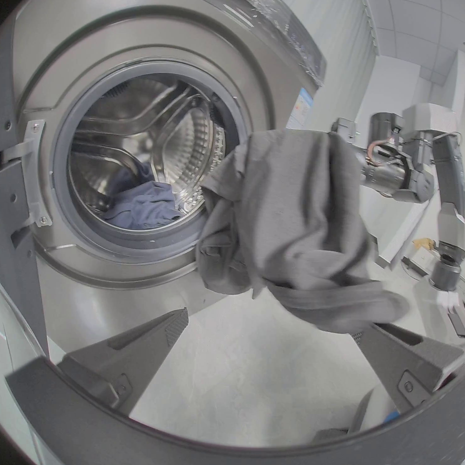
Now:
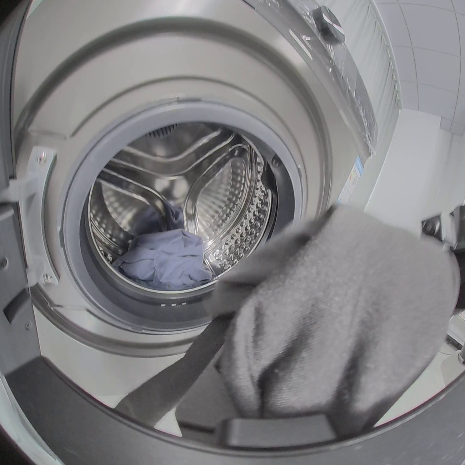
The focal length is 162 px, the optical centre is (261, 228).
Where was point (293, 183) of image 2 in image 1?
[232, 113]
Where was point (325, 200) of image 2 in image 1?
[271, 127]
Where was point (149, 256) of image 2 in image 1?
[126, 208]
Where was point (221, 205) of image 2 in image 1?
[188, 156]
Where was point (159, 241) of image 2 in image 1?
[133, 195]
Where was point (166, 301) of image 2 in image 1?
[145, 237]
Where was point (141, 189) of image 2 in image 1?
[111, 152]
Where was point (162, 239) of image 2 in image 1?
[136, 193]
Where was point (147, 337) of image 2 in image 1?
[132, 269]
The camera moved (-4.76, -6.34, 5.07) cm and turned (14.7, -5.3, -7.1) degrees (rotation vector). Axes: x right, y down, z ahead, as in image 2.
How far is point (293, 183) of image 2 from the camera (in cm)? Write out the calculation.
In image 1: (232, 113)
Lens distortion: too large to triangulate
Estimated depth ≈ 22.2 cm
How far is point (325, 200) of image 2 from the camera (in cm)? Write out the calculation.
In image 1: (271, 127)
Lens distortion: too large to triangulate
Estimated depth ≈ 29.8 cm
